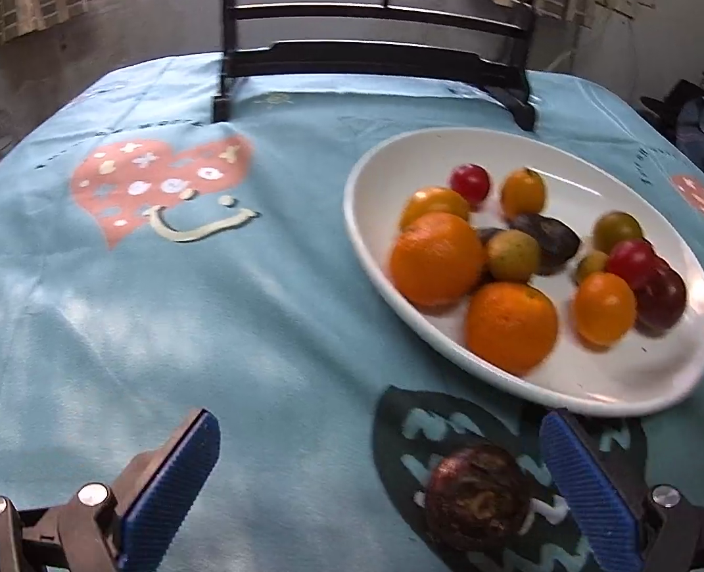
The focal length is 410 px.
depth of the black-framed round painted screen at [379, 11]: 37.1 cm.
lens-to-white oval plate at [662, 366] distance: 17.9 cm.
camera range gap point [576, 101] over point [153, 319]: 31.1 cm.
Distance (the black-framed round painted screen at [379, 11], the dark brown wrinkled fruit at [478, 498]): 45.2 cm.
